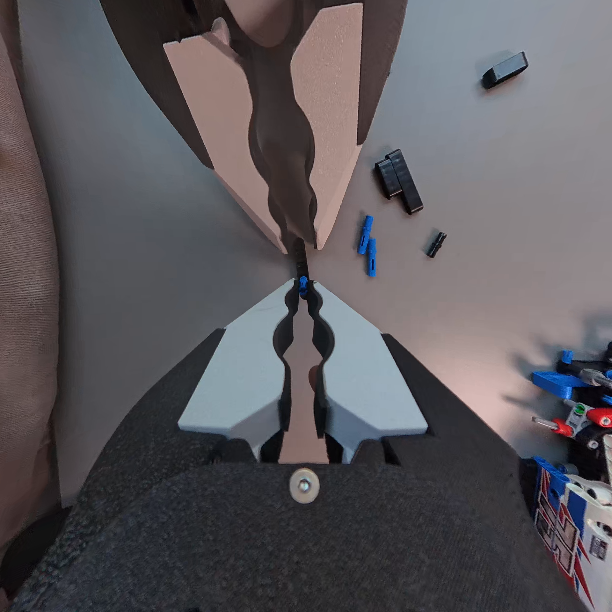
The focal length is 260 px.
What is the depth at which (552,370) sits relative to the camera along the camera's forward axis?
0.178m

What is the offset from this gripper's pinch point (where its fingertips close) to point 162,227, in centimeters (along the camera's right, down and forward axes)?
(-9.4, -3.7, 1.5)

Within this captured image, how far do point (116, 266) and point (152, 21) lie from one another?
0.443ft

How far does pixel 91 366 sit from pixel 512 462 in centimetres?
30.6

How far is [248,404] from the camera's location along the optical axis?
0.069m

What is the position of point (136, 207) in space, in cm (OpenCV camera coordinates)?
(-10.9, -6.4, 16.6)

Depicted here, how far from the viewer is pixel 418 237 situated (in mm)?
167

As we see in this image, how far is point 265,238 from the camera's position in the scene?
168 mm

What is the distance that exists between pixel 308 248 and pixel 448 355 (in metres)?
0.122

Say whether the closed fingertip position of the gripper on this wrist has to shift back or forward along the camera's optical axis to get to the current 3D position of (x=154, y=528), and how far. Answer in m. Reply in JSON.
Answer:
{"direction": "back", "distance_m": 0.109}

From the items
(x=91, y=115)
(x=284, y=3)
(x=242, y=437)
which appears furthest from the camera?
(x=91, y=115)

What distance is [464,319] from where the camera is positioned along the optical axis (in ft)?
0.571

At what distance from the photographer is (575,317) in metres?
0.173

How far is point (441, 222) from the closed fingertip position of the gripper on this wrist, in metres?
0.097

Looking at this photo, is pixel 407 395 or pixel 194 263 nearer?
pixel 407 395

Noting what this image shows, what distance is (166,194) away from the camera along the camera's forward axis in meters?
0.164

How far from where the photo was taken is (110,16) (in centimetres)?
8.0

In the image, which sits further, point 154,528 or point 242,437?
point 242,437

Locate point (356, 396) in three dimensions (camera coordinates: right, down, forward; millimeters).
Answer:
(14, 25, 71)

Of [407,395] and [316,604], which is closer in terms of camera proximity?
[316,604]

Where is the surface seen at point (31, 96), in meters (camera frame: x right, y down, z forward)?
(-0.168, -0.128, 0.157)

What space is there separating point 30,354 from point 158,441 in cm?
16.7

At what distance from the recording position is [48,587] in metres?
0.041

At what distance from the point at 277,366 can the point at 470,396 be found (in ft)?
0.548

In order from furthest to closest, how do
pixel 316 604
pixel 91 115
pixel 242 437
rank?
pixel 91 115 → pixel 242 437 → pixel 316 604

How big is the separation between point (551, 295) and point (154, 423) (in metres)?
0.231

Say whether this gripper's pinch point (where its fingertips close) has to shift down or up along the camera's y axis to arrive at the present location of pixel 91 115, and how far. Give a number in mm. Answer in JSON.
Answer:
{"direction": "up", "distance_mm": 103}
